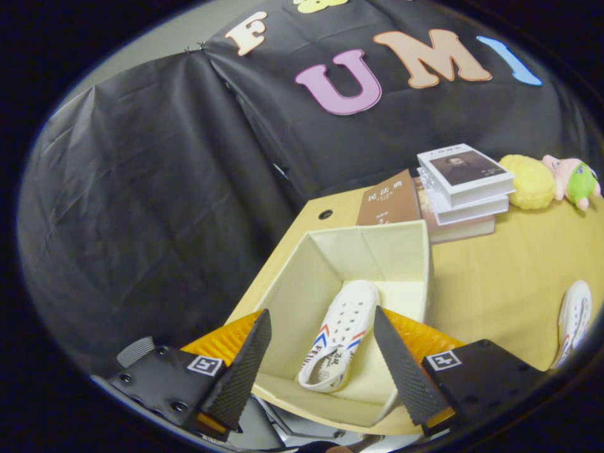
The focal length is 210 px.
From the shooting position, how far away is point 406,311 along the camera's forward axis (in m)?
0.273

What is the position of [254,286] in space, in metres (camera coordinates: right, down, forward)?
(-0.150, 0.209, 0.601)

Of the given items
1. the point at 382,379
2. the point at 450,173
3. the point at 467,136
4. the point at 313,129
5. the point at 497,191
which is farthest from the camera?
the point at 313,129

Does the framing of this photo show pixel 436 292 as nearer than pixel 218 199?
Yes

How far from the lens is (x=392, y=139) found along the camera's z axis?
0.669 metres

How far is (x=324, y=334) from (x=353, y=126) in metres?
0.788

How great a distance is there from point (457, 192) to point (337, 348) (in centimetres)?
36.3

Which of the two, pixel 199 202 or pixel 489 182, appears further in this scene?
pixel 199 202

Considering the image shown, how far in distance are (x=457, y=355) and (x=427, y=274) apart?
0.398ft

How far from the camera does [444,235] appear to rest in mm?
345

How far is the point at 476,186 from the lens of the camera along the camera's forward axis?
27.5 centimetres

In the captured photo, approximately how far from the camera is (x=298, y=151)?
0.891m

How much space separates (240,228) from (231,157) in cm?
36.0

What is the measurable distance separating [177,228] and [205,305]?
13.56 inches

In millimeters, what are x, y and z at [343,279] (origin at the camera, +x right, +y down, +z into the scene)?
(81, 120, 387)

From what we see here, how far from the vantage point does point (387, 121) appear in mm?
627

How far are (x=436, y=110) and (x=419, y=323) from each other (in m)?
0.775

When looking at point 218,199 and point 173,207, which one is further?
point 218,199

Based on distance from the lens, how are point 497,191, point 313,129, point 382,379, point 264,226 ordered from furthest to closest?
point 264,226 → point 313,129 → point 497,191 → point 382,379

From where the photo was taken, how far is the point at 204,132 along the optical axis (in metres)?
0.718

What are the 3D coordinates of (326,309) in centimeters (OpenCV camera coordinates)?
(4.2, 17.0, 34.1)

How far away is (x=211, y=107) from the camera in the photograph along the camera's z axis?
72.2 centimetres

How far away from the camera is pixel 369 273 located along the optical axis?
1.115ft
